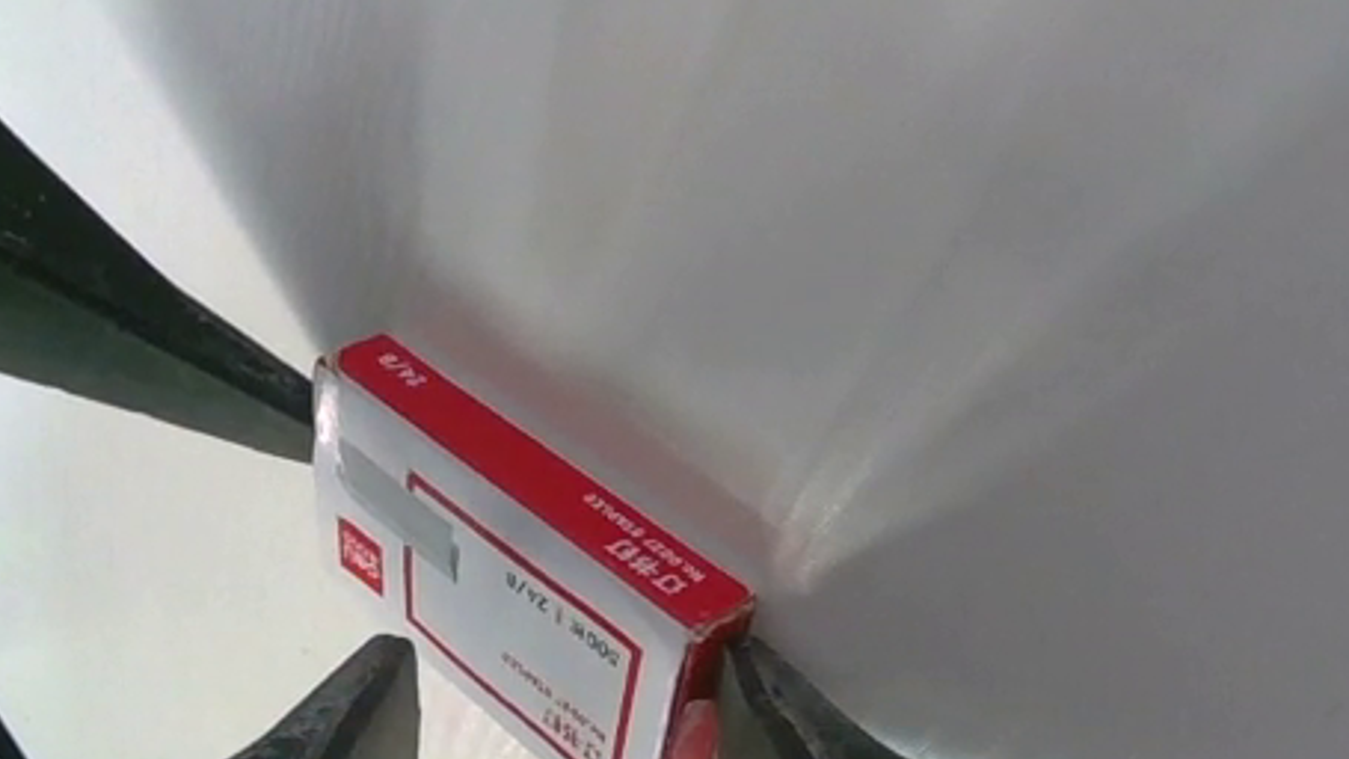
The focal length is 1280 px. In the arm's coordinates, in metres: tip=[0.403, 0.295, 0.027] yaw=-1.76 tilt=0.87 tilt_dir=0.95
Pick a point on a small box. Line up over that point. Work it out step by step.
Small box: pixel (555, 600)
Where the gripper would land: (579, 651)
Offset right in the picture ≈ -0.005 m
Offset up in the picture ≈ 0.005 m
Picture right, in the arm's axes = (cos(yaw), sin(yaw)) = (cos(-1.76), sin(-1.76)) = (-0.188, -0.982)
Picture up, in the arm's axes = (-sin(yaw), cos(yaw)) = (0.982, -0.188)
Move = offset right * picture right + offset up * picture up = -0.005 * (-0.188, -0.982) + 0.005 * (0.982, -0.188) = (0.006, 0.004) m
New position = tip + move = (0.403, 0.295) + (0.006, 0.004) = (0.409, 0.299) m
Distance to move = sqrt(0.006^2 + 0.004^2) = 0.007 m
Lined up already (within 0.02 m)? 0.007 < 0.02, so yes
